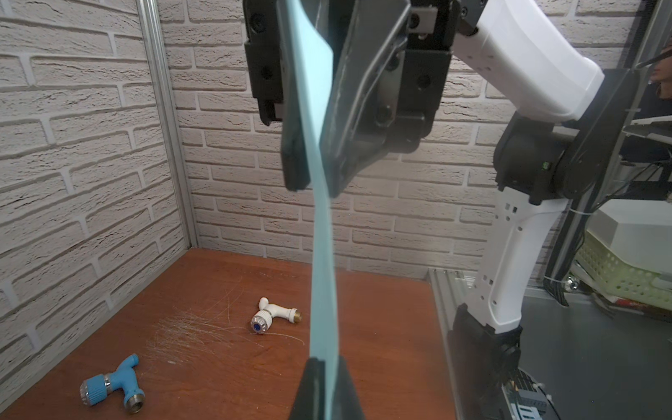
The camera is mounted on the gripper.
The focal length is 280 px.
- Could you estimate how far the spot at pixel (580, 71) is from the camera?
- Approx. 28.3 centimeters
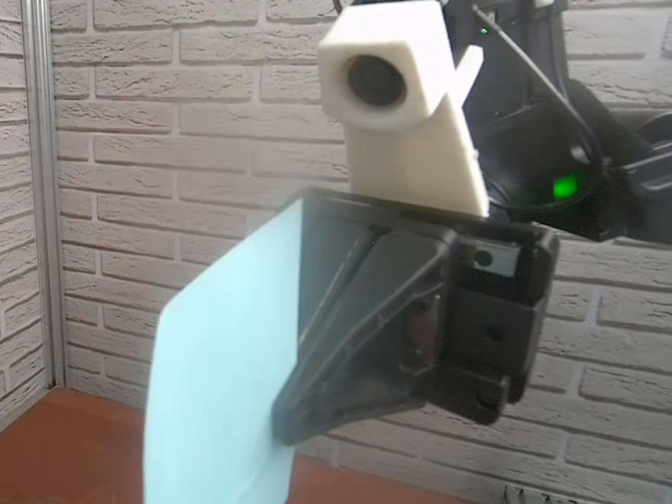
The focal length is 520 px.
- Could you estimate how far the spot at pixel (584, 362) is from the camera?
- Approx. 74.4 centimeters
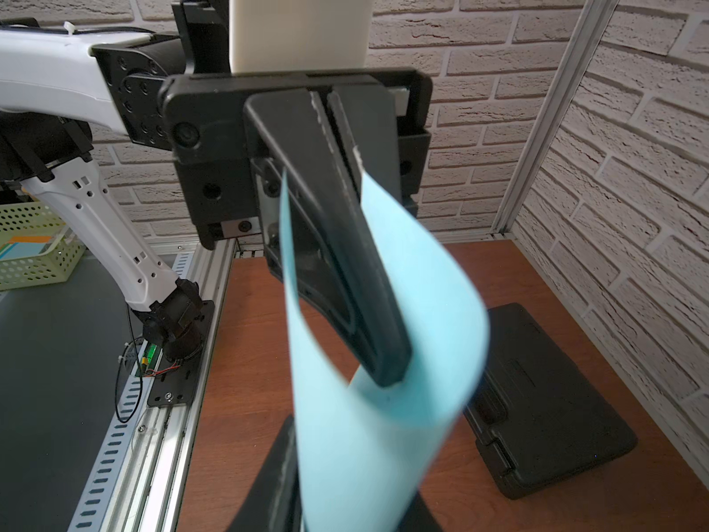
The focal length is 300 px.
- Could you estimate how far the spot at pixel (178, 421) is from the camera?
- Approx. 45.2 centimeters
